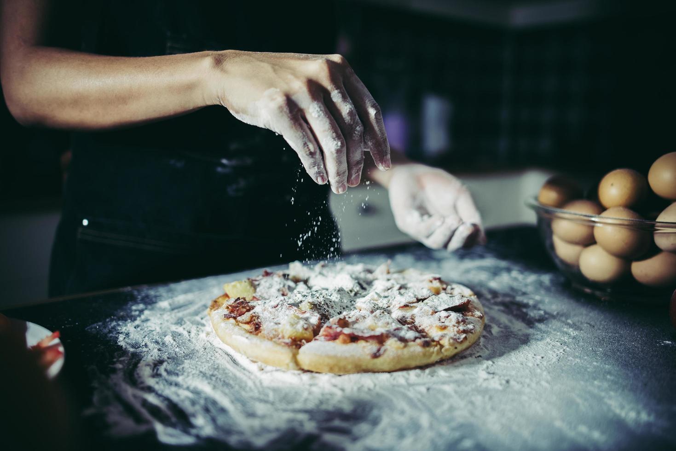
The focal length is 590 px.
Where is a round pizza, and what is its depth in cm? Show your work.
Location: (346, 318)
Edge pixels: (210, 316), (484, 318)
Span in the image = sqrt((484 - 210)**2 + (318 - 316)**2) = 274 px
Physical span ~ 23.2 cm
Depth = focal length * physical span / span in the image = 590 * 23.2 / 274 = 50.0 cm
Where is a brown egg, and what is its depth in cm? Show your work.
Location: (622, 234)
Edge pixels: (601, 215), (644, 251)
Span in the image = sqrt((644 - 601)**2 + (251 - 215)**2) = 56 px
Physical span ~ 5.3 cm
Depth = focal length * physical span / span in the image = 590 * 5.3 / 56 = 55.8 cm
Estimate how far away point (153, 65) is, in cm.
53.4
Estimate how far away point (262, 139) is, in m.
0.72
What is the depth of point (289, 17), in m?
0.74
